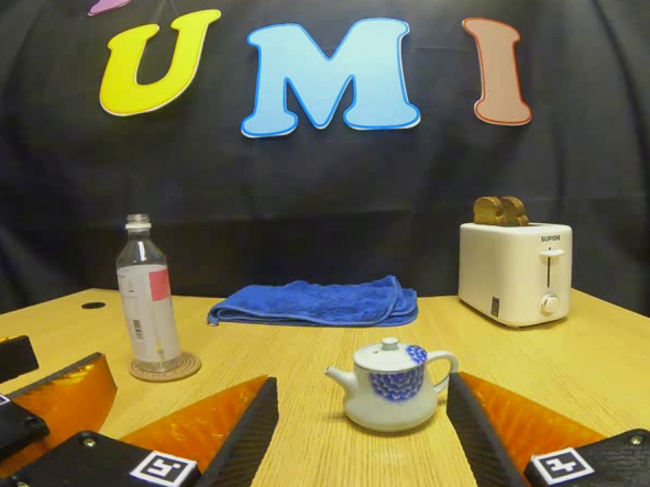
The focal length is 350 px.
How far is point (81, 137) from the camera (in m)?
0.611
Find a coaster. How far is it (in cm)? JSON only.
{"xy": [189, 366], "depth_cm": 35.1}
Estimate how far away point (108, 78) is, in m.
0.601
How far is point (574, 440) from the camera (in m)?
0.076
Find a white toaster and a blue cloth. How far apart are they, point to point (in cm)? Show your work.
White toaster: pixel (517, 258), depth ~ 45.2 cm
Blue cloth: pixel (375, 302), depth ~ 57.0 cm
Gap across the image ~ 21.4 cm
Depth gap = 57.0 - 45.2 = 11.8 cm
Straight-line distance = sqrt(gap across the image**2 + depth gap**2) = sqrt(21.4**2 + 11.8**2) = 24.4 cm
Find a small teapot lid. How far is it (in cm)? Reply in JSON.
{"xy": [395, 355], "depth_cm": 25.9}
